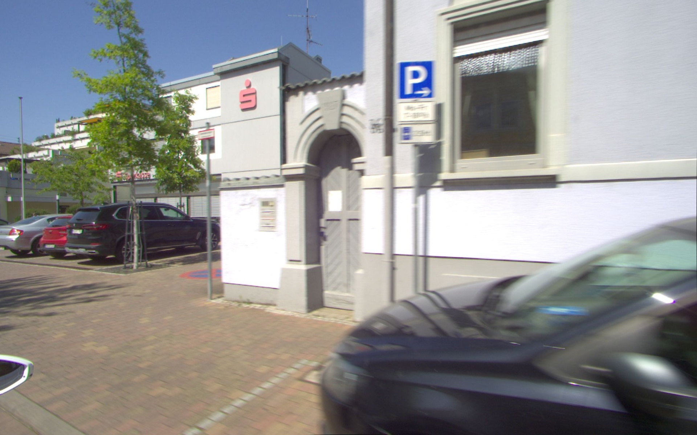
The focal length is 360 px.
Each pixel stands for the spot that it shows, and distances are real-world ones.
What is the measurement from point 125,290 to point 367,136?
540cm

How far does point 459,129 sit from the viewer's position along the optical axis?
4.30 metres

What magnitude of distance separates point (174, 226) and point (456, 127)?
1058 centimetres

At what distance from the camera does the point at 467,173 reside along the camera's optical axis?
401 centimetres

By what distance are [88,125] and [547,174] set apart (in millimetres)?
9838

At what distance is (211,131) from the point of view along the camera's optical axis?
598 centimetres

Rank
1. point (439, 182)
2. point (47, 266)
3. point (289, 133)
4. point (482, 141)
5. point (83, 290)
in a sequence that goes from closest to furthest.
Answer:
point (439, 182)
point (289, 133)
point (83, 290)
point (482, 141)
point (47, 266)

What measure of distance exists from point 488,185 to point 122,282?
7.26 m

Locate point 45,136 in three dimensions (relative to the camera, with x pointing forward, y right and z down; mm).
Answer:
(46267, -39319, -10901)

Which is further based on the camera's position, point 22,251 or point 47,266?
point 22,251

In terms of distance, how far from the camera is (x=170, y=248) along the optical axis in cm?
1363

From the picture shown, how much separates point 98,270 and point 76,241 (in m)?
2.06

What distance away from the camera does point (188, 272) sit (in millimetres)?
8591

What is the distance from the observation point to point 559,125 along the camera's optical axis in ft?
12.1

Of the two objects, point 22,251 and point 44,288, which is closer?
point 44,288

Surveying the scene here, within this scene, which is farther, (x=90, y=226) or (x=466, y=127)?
(x=90, y=226)

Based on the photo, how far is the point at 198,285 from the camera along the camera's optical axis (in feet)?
23.1

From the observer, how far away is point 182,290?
260 inches

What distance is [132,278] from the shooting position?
7.80 meters

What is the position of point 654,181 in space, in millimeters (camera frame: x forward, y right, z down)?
(3361, 2879, -387)

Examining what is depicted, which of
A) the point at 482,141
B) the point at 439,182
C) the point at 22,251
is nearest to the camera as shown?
the point at 439,182

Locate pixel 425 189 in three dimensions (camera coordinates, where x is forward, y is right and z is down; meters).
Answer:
(4.34, 0.93, -0.41)

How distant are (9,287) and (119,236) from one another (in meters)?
3.41
